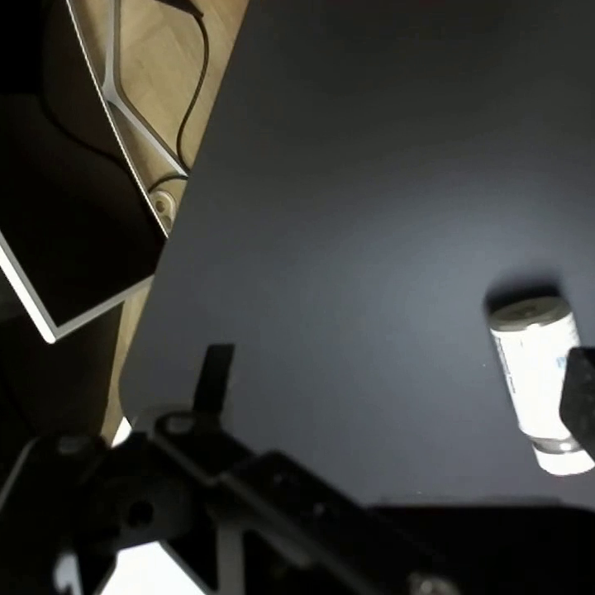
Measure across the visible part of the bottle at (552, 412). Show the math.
Actual size ≈ 11.2 cm
Opposite edges: (526, 299), (567, 474)
Size in the image = √((567 - 526)² + (474 - 299)²) = 180 px
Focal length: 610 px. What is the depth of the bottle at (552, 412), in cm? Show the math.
Depth = focal length · actual size / size in the image = 610 · 11.2 / 180 = 38.0 cm
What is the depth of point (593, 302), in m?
0.40
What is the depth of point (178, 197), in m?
1.31
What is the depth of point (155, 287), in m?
0.48
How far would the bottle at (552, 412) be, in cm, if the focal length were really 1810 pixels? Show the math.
Depth = focal length · actual size / size in the image = 1810 · 11.2 / 180 = 112.6 cm
